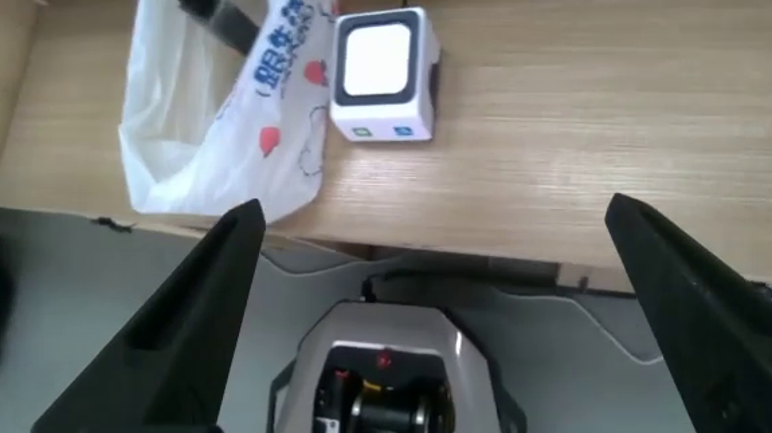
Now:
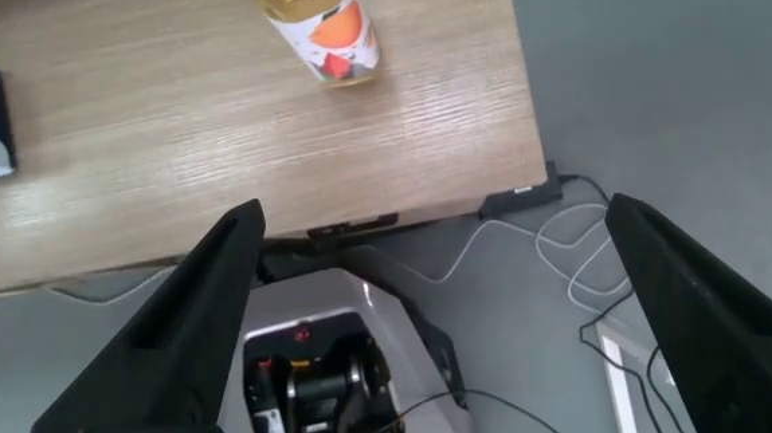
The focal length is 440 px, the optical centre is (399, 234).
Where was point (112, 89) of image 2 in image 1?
[552, 85]
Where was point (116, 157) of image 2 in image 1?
[539, 151]
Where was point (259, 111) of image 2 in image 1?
[722, 142]
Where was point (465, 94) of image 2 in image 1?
out of view
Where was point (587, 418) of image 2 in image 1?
out of view
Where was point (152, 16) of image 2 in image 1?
[614, 25]
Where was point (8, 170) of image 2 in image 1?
[429, 137]
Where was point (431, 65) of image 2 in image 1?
out of view
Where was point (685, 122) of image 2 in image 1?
out of view
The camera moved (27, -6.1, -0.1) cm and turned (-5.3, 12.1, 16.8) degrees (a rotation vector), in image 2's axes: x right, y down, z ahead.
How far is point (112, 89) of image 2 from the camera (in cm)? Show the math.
Same point in image 1: (552, 85)
Lens distortion: small
With the camera's turn undone = (552, 85) rotated by (5.3, -12.1, -16.8) degrees = (404, 20)
Parallax in x = 404 - 112 = 292 px
Pixels from centre = 404 - 399 = 5 px
Depth = (focal length * move right - pixels from centre * move ahead) / parallax = (440 * 27 - 5 * (-0.1)) / 292 = (11880 - (-0.5)) / 292 = 11880.5 / 292 = 40.7 cm
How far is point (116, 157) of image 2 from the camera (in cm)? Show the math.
Same point in image 1: (539, 151)
Lens distortion: small
With the camera's turn undone = (539, 151) rotated by (5.3, -12.1, -16.8) degrees = (410, 89)
Parallax in x = 410 - 116 = 294 px
Pixels from centre = 410 - 399 = 11 px
Depth = (focal length * move right - pixels from centre * move ahead) / parallax = (440 * 27 - 11 * (-0.1)) / 294 = (11880 - (-1.1)) / 294 = 11881.1 / 294 = 40.4 cm
